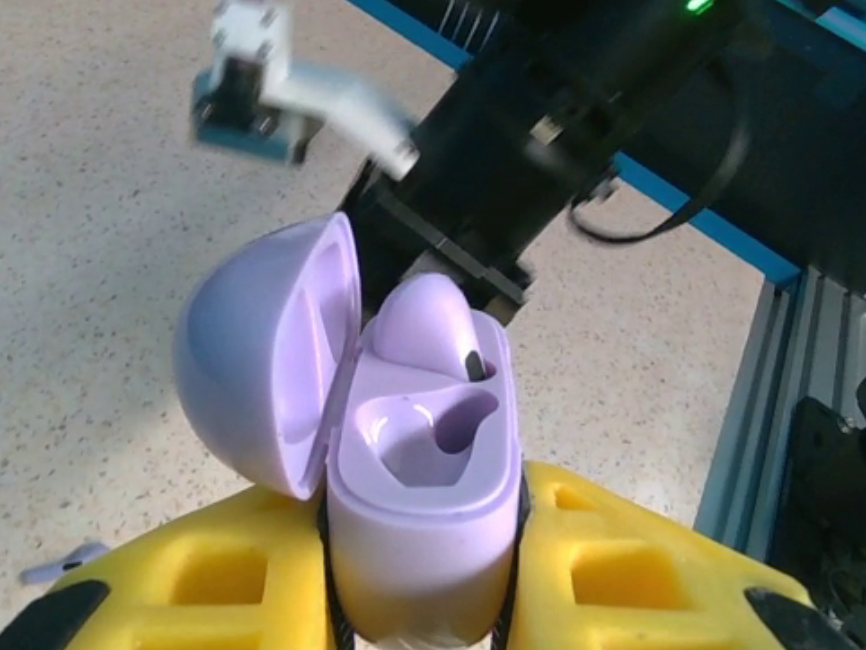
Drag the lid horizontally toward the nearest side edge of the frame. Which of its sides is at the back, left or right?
Right.
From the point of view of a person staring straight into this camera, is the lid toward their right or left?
Right.
